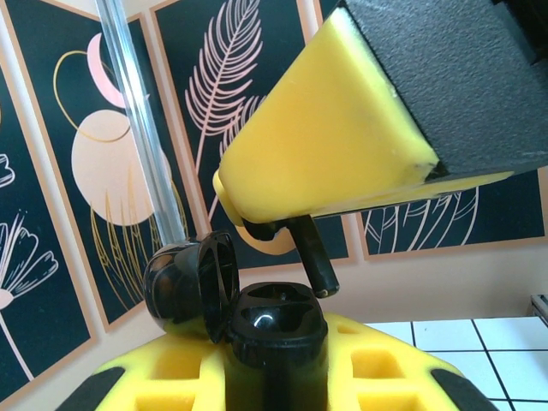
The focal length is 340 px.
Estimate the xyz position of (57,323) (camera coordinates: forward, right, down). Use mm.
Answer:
(548, -351, 189)

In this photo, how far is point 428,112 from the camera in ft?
0.187

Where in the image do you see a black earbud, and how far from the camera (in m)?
(311, 255), 0.077 m

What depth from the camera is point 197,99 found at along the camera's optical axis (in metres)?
0.751

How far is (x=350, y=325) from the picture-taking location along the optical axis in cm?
8.6

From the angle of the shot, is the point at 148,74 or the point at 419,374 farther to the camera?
the point at 148,74

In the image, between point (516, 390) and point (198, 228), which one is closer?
point (516, 390)

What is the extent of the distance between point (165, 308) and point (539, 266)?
74.0 cm

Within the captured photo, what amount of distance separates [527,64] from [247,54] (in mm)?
701

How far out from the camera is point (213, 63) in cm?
72.1

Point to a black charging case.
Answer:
(274, 330)

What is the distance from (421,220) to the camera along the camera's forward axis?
0.657 meters

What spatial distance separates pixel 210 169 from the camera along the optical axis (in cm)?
78.1

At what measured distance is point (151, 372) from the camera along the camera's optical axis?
0.230ft

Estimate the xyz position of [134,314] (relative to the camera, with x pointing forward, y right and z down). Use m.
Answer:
(0.699, -0.287, 0.223)

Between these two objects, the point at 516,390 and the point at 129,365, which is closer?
the point at 129,365

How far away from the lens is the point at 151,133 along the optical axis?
78.9 cm

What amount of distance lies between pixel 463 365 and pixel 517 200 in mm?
309

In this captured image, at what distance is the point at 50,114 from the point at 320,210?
684mm
